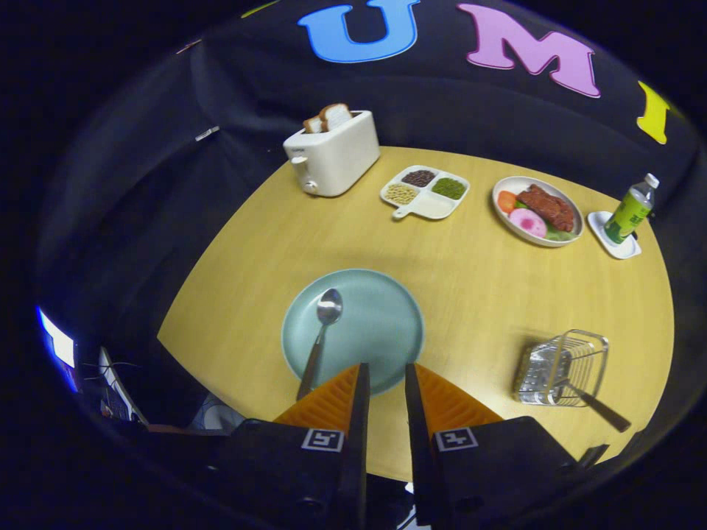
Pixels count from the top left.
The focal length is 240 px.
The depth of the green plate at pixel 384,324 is 32 centimetres.
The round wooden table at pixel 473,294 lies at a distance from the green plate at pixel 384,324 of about 14 centimetres.
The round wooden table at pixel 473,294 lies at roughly 32 centimetres from the camera.
